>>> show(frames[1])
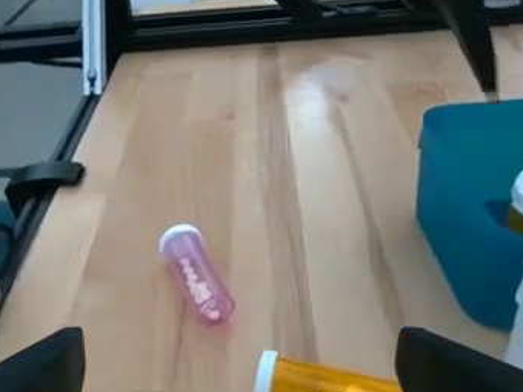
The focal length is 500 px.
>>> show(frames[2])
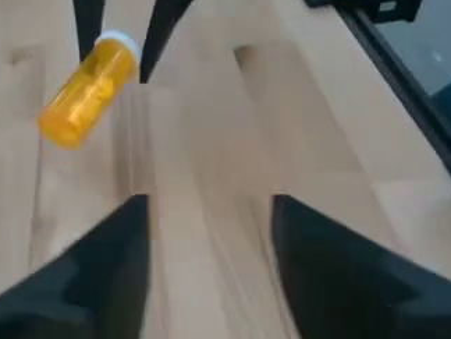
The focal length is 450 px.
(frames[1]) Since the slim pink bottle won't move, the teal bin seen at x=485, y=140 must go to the left in the image to meet it.
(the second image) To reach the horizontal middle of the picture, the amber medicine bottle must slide right.
